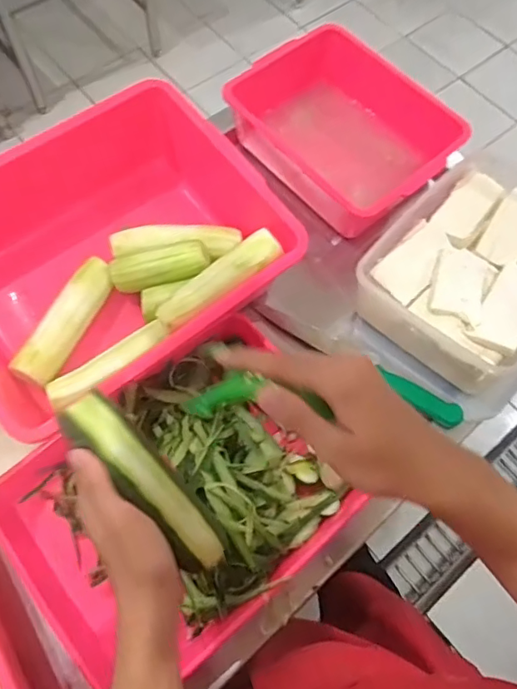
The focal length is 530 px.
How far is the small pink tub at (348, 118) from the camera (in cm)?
79.0
